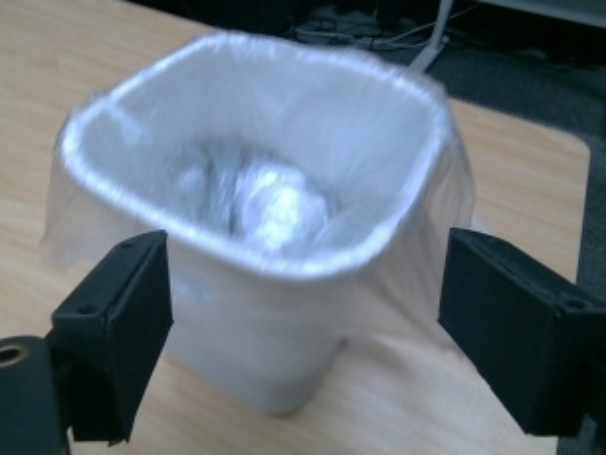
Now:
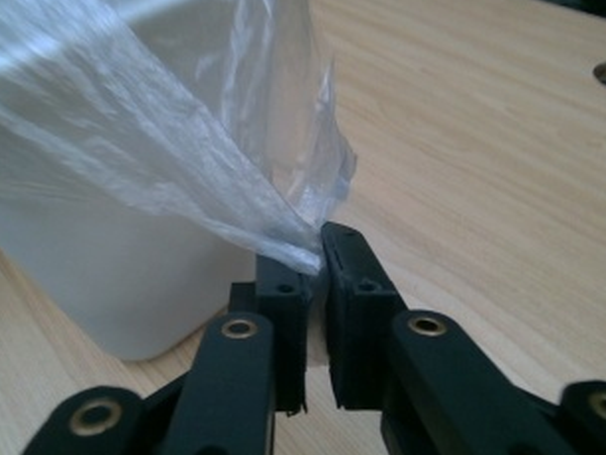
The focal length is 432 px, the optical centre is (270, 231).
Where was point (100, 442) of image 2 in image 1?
on the gripper
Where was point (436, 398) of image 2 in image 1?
on the gripper
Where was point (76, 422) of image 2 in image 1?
on the gripper
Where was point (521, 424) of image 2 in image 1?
on the gripper
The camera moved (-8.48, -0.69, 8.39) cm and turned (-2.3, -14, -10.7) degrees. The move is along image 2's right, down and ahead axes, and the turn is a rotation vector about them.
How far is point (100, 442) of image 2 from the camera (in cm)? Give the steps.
In image 1: it moves with the camera, so can't triangulate
Depth ≈ 5.1 cm
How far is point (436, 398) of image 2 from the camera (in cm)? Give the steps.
In image 1: it moves with the camera, so can't triangulate
Depth ≈ 5.5 cm
